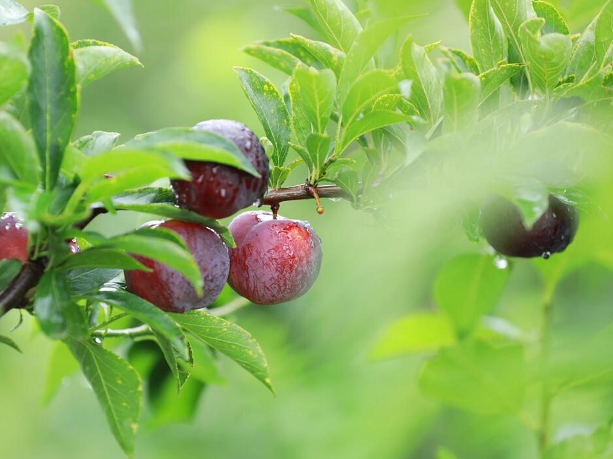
Prompt: Along whichever side is longest, how long is the green leaf near (50, 93)?
Response: Roughly 7.3 centimeters.

Prompt: Can the hand, opened 2.3 centimeters, get around the pink blushed fruit near (273, 258)?
Response: No.

Prompt: With the gripper opened to 3 centimeters, will the dark purple plum near (174, 281) fit between the fingers?
Response: No.

Prompt: How far is the dark purple plum near (174, 281) from me, looking through this camera?
Response: Roughly 51.1 centimeters.

Prompt: I'd like the distance from the camera to the tree branch near (39, 266).
Response: Roughly 47.8 centimeters.

Prompt: Tell me the distance between the camera and the pink blushed fruit near (273, 258).
Response: Roughly 55.4 centimeters.

Prompt: need distance the pink blushed fruit near (273, 258) to the dark purple plum near (174, 281)
Response: Roughly 6.5 centimeters.

